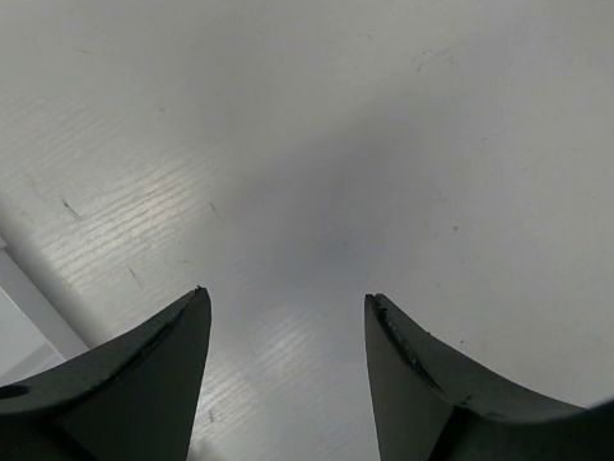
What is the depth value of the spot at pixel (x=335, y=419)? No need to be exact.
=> 33 cm
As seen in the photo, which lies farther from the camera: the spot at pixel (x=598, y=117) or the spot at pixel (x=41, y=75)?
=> the spot at pixel (x=598, y=117)
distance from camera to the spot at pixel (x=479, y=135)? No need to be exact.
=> 34 cm
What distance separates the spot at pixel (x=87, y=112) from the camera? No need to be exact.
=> 29 cm
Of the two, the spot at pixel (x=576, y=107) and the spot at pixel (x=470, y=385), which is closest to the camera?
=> the spot at pixel (x=470, y=385)
